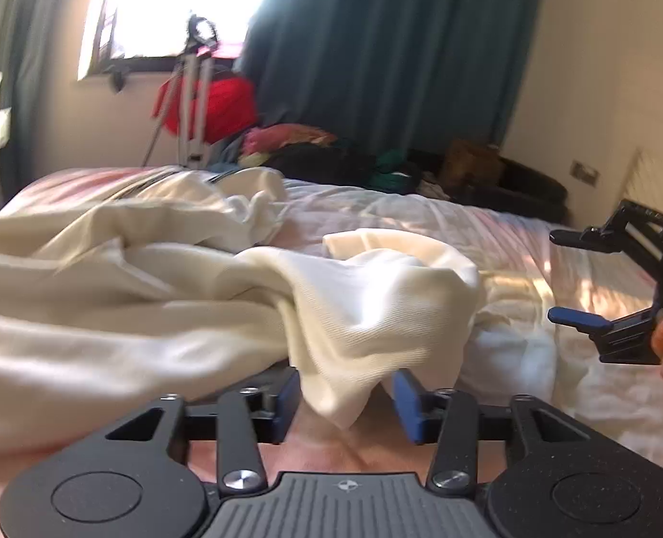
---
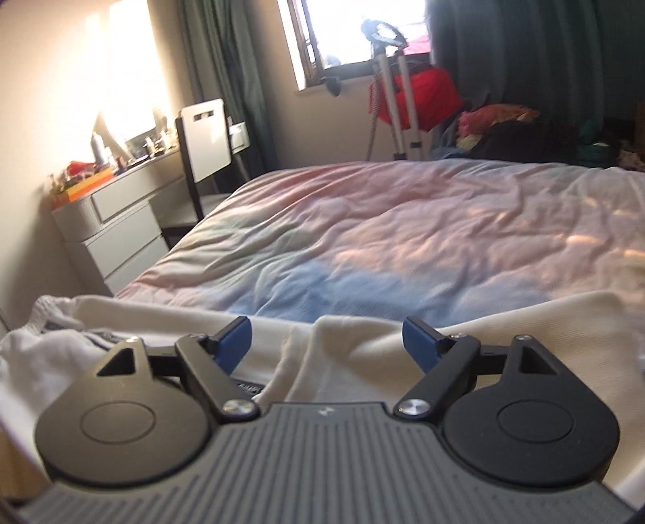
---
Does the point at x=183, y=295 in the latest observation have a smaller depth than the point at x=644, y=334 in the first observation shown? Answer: Nope.
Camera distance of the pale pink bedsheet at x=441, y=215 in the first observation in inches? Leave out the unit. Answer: 28.2
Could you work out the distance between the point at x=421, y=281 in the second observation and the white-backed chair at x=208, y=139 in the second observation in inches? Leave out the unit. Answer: 51.6
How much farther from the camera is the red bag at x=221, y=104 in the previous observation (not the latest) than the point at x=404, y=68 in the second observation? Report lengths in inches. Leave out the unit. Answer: 7.2
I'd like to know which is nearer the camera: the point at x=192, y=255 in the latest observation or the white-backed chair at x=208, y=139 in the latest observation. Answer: point at x=192, y=255 in the latest observation
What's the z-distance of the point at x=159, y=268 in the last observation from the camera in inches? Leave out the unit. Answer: 17.1
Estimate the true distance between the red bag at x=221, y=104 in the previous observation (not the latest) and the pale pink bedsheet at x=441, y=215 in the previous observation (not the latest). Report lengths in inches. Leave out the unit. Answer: 38.0
